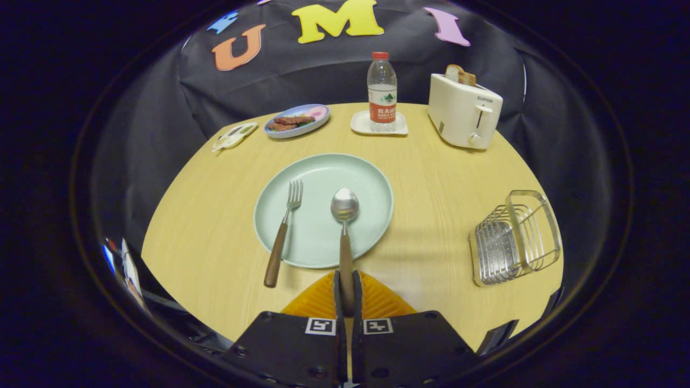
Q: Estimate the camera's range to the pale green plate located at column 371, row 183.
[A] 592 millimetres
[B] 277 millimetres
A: [B]
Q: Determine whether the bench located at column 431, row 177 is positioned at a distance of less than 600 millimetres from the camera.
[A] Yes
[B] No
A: [A]
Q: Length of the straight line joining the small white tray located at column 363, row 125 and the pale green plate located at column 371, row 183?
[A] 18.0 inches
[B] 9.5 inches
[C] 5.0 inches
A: [B]
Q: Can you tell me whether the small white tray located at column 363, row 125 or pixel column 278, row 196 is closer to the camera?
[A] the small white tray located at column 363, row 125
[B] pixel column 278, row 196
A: [B]
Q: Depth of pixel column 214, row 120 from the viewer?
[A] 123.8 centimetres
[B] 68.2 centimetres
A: [B]
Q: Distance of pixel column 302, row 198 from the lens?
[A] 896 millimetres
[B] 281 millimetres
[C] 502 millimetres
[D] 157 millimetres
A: [B]
